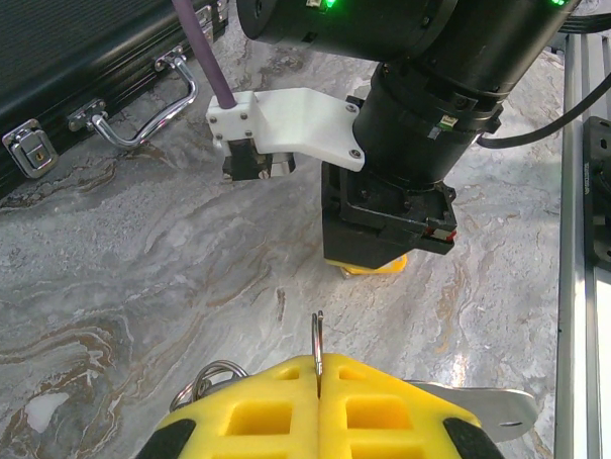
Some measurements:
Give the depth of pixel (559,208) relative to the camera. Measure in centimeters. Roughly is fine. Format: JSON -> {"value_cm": 36}
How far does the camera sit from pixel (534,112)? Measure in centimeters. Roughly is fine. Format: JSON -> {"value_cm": 43}
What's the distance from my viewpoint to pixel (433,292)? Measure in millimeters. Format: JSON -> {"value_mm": 294}
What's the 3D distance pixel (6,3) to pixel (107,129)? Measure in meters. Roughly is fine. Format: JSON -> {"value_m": 0.13}
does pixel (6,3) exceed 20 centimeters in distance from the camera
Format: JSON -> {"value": true}
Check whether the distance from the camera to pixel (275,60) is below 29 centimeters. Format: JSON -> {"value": false}
